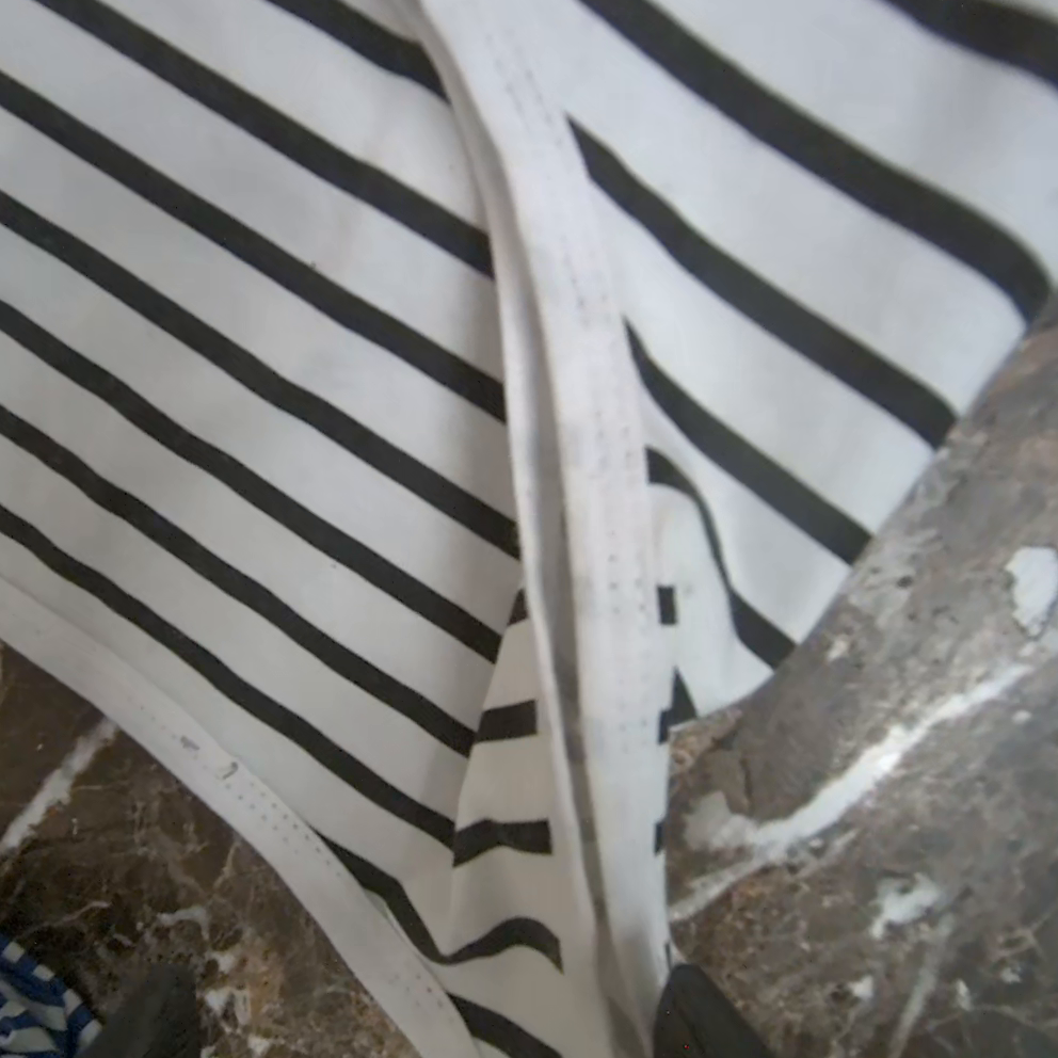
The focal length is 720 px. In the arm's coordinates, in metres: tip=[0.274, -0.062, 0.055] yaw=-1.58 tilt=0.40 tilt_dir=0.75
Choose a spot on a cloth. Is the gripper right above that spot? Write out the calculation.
Cloth: pixel (388, 340)
Where the gripper would land: (485, 847)
Error right in the image ≈ -0.019 m
Error up in the image ≈ 0.085 m
Image right, in the arm's axes = (cos(yaw), sin(yaw)) = (cos(-1.58), sin(-1.58)) = (-0.009, -1.000)
Image up, in the arm's axes = (-sin(yaw), cos(yaw)) = (1.000, -0.009)
Move = error right × image right + error up × image up = -0.019 × (-0.009, -1.000) + 0.085 × (1.000, -0.009) = (0.085, 0.018) m
New position = tip + move = (0.274, -0.062) + (0.085, 0.018) = (0.359, -0.044) m
Length of the move = √(0.085² + 0.018²) = 0.087 m
Lined up (within 0.02 m)? 0.087 ≥ 0.02, so no
